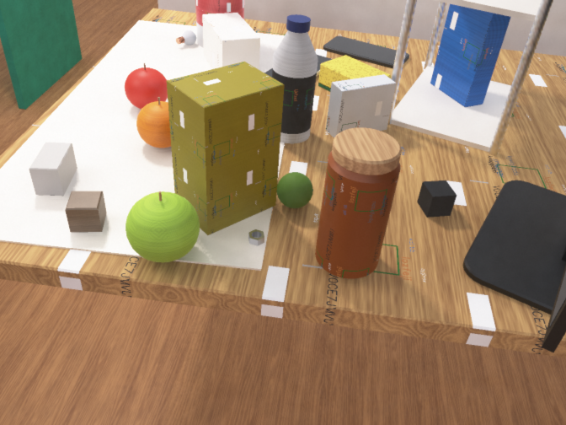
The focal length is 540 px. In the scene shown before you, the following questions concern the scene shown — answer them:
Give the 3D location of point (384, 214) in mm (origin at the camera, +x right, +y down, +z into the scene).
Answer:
(95, 2, 503)

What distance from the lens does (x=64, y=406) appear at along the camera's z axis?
1.19 metres

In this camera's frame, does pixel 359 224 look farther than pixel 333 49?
No

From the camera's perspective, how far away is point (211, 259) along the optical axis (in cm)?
55.8

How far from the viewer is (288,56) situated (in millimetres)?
680

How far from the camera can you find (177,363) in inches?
51.06

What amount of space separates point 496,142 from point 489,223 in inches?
7.14

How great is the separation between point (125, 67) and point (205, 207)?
1.508 feet

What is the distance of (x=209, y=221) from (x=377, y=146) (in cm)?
20.1

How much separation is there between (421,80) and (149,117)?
19.65 inches

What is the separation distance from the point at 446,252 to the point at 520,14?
318mm

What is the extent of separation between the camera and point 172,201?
0.52 metres

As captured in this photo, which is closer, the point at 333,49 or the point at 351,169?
the point at 351,169

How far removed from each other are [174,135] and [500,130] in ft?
1.49

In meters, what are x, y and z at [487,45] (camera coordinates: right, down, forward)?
(0.309, -0.252, 0.805)

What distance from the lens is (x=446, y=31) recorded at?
866 millimetres

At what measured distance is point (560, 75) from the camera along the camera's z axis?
102.2 centimetres

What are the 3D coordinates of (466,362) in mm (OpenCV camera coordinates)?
(464, 379, 1350)

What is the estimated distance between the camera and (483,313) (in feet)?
1.72

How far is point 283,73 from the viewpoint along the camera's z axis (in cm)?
69.1
